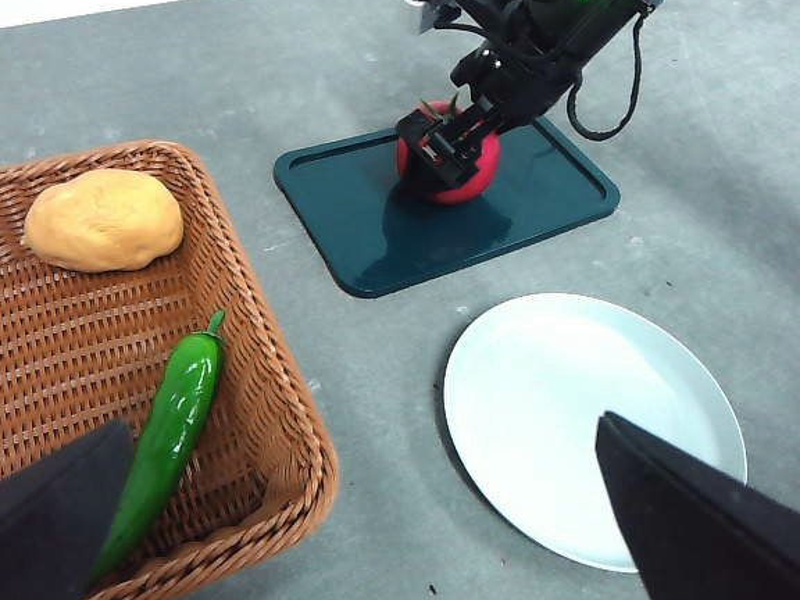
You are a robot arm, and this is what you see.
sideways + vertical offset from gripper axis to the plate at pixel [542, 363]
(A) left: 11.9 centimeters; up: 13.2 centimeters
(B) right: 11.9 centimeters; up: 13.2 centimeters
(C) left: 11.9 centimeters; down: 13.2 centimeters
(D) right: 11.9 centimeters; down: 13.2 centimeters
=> (D)
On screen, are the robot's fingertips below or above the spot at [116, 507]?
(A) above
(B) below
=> (A)
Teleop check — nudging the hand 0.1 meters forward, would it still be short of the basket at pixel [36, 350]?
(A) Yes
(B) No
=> (A)
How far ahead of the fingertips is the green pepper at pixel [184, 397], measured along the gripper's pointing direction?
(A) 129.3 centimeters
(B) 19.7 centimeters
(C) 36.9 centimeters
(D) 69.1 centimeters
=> (B)
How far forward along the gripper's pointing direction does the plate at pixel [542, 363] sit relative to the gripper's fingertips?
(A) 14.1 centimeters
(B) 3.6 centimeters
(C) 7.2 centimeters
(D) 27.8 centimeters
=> (D)
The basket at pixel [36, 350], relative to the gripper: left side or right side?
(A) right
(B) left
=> (B)
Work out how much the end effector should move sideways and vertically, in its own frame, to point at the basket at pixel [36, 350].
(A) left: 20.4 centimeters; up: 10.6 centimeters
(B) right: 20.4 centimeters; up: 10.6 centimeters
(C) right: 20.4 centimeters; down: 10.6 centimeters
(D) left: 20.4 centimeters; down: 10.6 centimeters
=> (D)
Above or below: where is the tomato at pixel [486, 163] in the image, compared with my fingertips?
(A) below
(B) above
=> (B)
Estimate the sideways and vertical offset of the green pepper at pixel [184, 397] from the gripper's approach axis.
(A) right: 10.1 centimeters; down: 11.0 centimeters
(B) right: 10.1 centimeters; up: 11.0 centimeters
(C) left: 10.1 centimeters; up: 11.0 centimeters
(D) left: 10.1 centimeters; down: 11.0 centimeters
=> (D)
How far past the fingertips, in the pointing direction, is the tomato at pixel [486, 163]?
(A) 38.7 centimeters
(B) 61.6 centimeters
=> (A)
